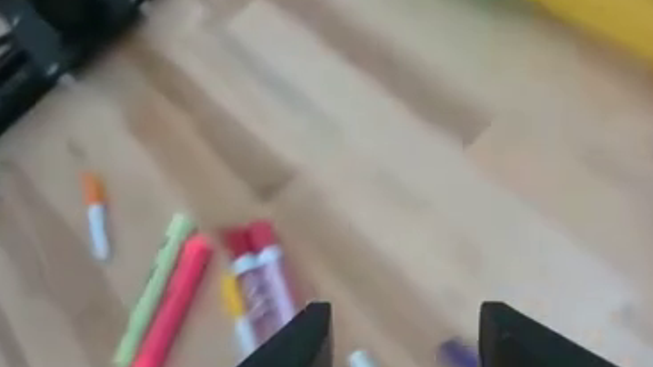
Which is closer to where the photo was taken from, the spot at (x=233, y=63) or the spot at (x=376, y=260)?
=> spot at (x=376, y=260)
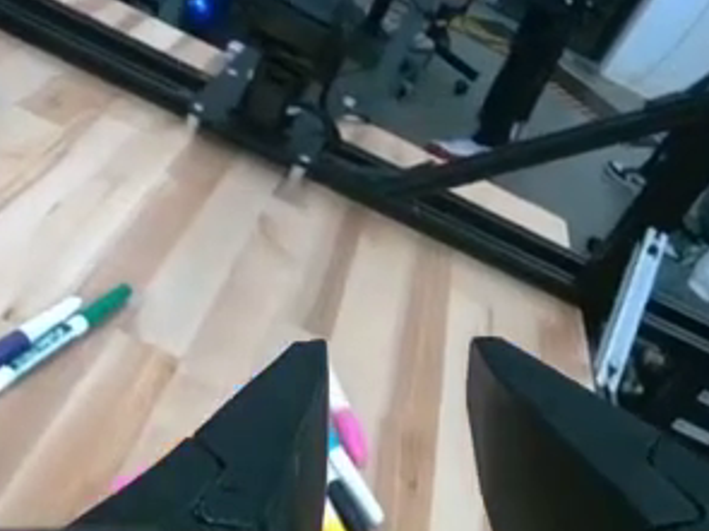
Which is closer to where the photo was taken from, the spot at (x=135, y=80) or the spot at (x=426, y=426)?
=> spot at (x=426, y=426)
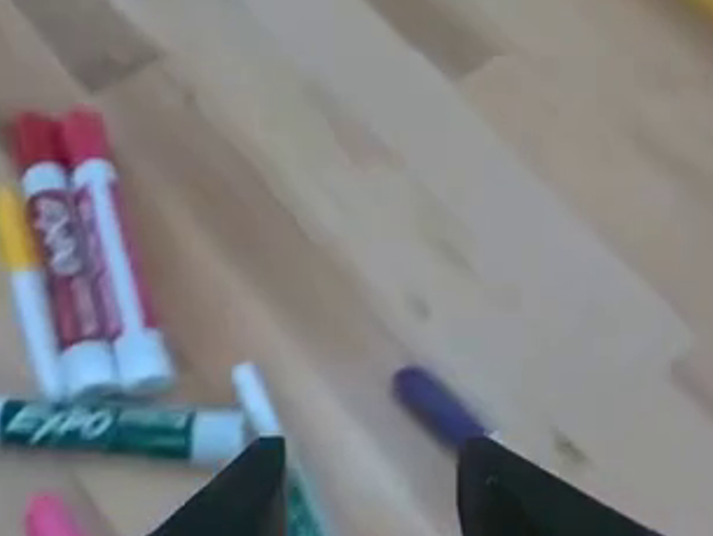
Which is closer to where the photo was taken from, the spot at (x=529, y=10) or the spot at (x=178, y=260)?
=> spot at (x=178, y=260)
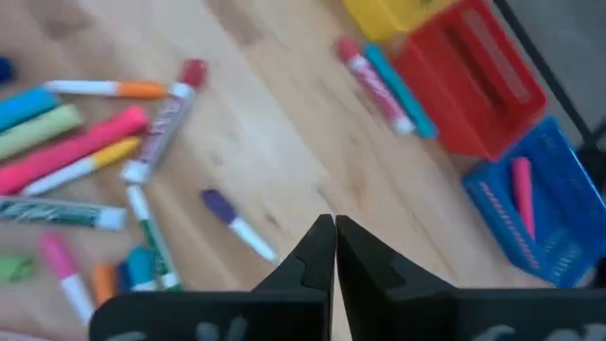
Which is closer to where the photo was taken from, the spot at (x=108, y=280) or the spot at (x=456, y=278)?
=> spot at (x=108, y=280)
